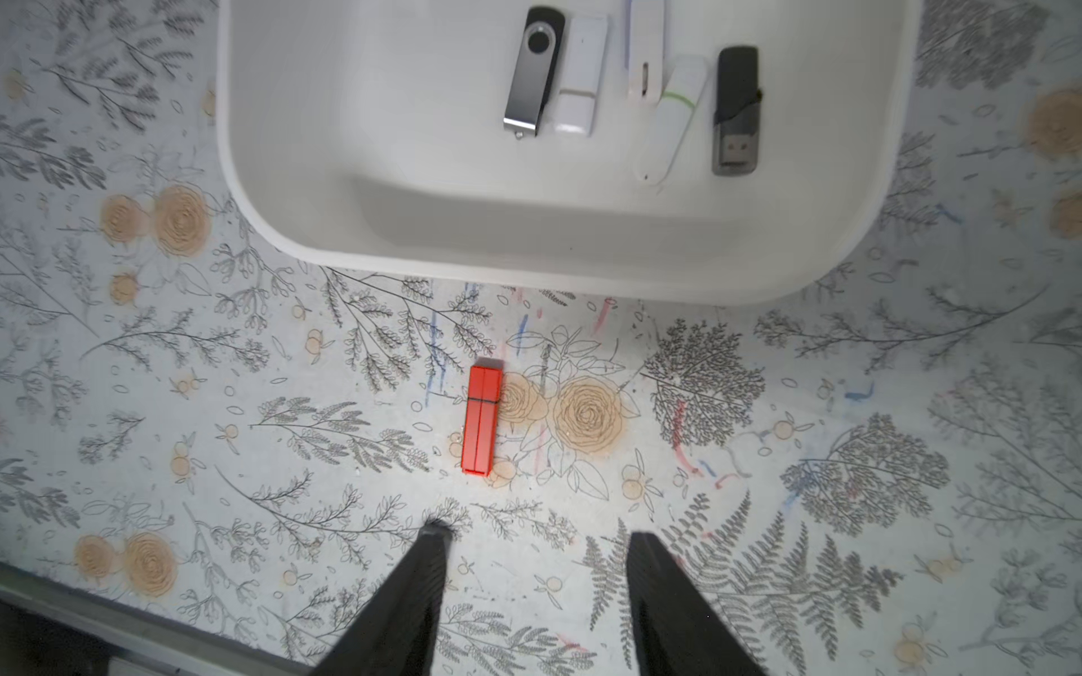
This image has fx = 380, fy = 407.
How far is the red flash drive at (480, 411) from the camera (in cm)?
19.2
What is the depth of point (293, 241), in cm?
14.8
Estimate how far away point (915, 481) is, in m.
0.19
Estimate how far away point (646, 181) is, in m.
0.19
